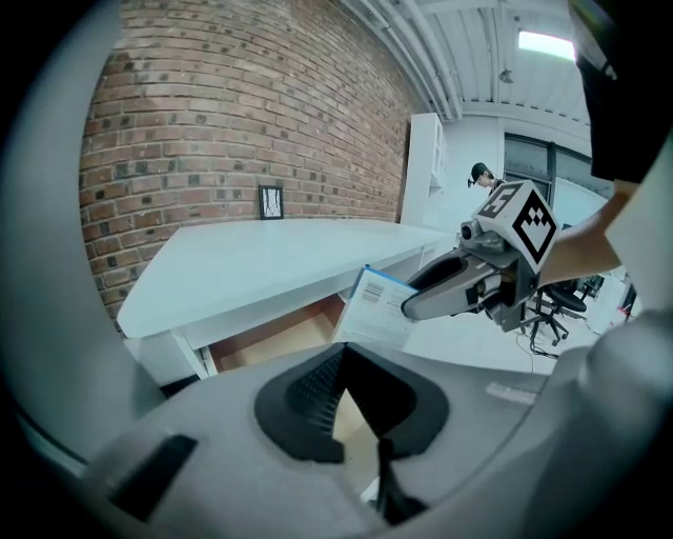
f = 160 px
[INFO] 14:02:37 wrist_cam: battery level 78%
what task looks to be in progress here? Moving a flat white item into or out of a drawer
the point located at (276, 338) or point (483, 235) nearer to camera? point (483, 235)
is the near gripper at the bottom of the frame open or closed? Looks open, with a gap between the jaws
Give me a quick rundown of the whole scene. Fisheye view of a room with a long white desk against a red-brown brick wall, with a small dark-framed picture on top and a drawer pulled open. A second gripper with a black-and-white marker cube, held by someone's arm at the right, has a flat white item with a blue edge at the drawer. A person in a dark cap is in the background, near some windows and an office chair.
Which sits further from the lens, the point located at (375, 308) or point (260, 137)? point (260, 137)
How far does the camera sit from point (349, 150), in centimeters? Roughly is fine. 89
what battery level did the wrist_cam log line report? The log line reported a battery level of 78%.
